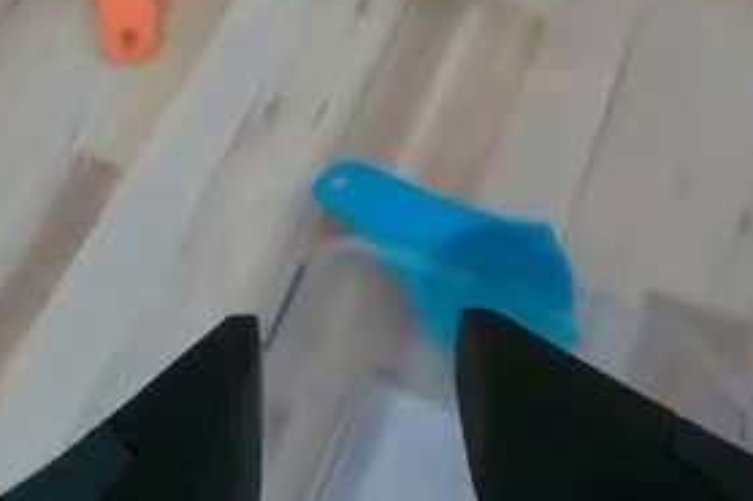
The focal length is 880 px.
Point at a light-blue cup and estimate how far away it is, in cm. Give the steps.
Location: (472, 261)
Edges: (423, 326), (464, 205)
Apparent span = sqrt((464 - 423)**2 + (326 - 205)**2) = 128 px
Physical span ~ 5.9 cm
Depth = focal length * physical span / apparent span = 880 * 5.9 / 128 = 40.6 cm
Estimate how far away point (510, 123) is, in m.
0.463
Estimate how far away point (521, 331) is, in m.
0.098
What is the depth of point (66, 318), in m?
0.433
